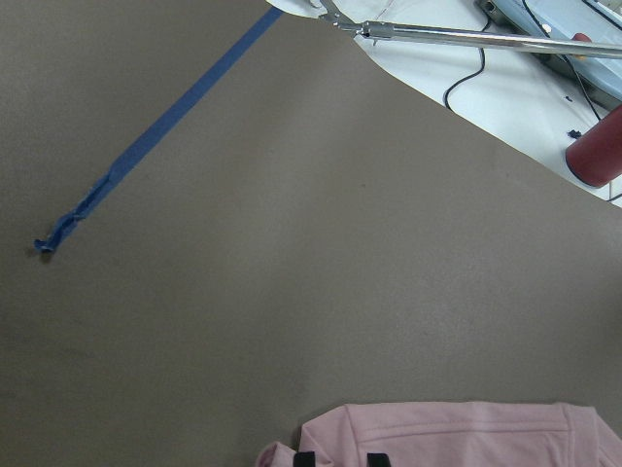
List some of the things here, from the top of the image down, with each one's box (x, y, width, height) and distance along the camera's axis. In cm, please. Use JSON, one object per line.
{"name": "blue tape strip", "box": [34, 7, 249, 245], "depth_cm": 21.8}
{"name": "metal rod", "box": [335, 21, 287, 37], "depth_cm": 51.5}
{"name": "red cylinder", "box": [566, 106, 56, 81], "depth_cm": 52.7}
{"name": "pink cloth", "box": [256, 402, 366, 65], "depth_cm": 23.2}

